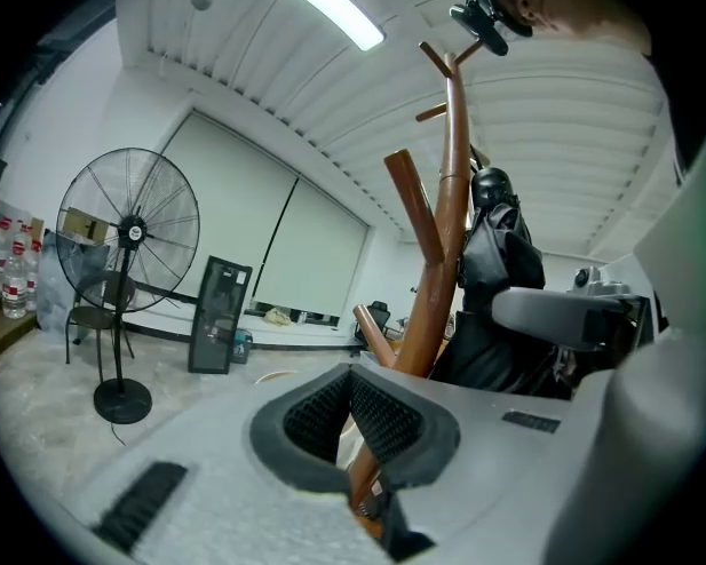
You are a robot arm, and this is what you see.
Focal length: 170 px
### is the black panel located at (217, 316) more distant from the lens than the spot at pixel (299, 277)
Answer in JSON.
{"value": false}

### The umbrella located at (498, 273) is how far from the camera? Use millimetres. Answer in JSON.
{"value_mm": 86}

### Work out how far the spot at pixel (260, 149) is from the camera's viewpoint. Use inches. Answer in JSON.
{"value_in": 69.6}

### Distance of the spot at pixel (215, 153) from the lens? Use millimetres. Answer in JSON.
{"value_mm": 1435}

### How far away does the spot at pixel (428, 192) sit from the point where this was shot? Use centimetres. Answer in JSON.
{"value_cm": 234.9}

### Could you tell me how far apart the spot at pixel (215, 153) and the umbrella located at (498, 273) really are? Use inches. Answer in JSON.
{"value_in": 106.3}

